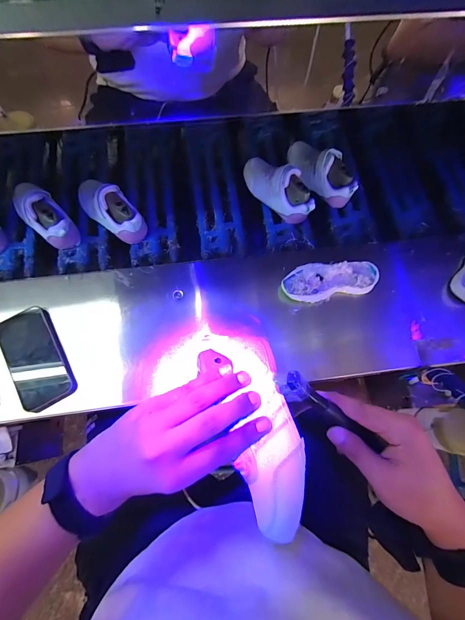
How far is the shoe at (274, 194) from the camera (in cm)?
62.2
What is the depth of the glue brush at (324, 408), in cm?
28.5
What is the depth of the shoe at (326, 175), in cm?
64.2
